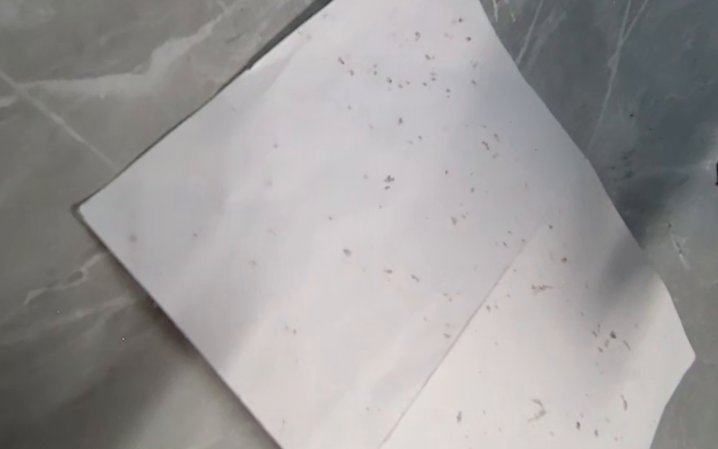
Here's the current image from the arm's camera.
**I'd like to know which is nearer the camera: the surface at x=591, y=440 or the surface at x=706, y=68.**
surface at x=591, y=440

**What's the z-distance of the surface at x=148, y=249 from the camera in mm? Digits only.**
130

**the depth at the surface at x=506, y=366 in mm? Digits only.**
177

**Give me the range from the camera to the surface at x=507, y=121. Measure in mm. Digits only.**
183

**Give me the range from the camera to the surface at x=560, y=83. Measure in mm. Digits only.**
196

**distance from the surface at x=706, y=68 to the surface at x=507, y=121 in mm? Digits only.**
110

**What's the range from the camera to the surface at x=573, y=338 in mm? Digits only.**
191

